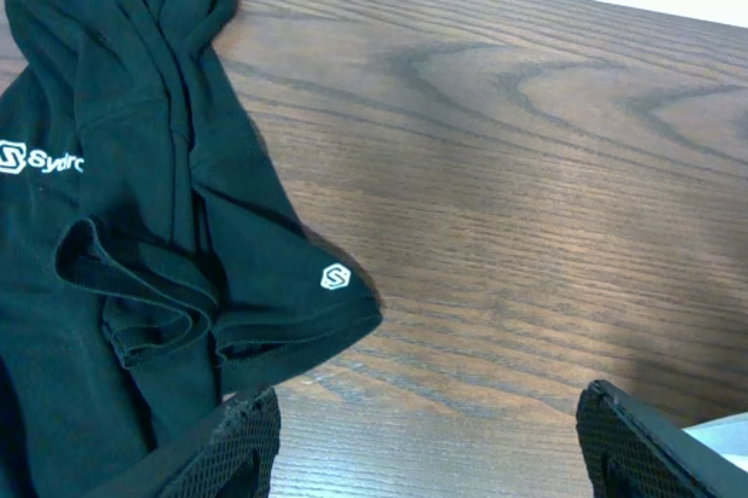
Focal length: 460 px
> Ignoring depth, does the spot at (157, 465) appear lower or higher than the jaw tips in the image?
lower
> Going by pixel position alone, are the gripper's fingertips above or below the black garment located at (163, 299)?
below
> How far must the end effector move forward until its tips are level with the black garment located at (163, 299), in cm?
about 14.8 cm
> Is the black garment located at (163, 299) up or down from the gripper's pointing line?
down
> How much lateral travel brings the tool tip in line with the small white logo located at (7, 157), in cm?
left: 27.1 cm
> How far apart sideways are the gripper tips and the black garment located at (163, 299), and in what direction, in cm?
left: 15.1 cm
